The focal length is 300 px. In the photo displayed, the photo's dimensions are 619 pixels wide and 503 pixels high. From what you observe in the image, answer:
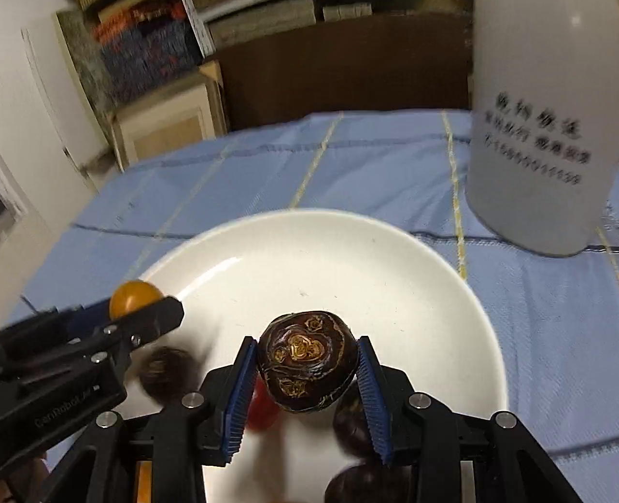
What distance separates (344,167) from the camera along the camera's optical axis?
0.321m

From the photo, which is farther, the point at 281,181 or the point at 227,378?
the point at 281,181

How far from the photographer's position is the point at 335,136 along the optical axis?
1.244 feet

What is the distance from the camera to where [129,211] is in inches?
15.45

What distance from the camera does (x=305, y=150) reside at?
0.370m

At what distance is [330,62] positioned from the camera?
2.668 ft

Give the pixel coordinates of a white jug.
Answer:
(547, 99)

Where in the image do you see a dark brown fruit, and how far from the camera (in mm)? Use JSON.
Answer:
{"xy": [305, 360], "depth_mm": 101}

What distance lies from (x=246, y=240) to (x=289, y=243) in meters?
0.034

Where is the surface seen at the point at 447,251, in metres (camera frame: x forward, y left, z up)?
(0.211, -0.106, 0.001)

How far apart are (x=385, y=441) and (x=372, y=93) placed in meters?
0.983

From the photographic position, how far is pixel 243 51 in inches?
33.16

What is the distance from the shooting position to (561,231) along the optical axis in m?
0.163

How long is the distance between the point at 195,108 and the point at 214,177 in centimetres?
79.8

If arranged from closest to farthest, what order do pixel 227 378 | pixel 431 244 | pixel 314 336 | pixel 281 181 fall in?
pixel 227 378 < pixel 314 336 < pixel 431 244 < pixel 281 181

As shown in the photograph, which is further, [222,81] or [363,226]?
[222,81]

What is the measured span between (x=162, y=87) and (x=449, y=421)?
4.416ft

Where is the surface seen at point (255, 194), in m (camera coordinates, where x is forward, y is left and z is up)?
(0.323, 0.060, 0.063)

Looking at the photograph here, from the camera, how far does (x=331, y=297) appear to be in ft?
0.649
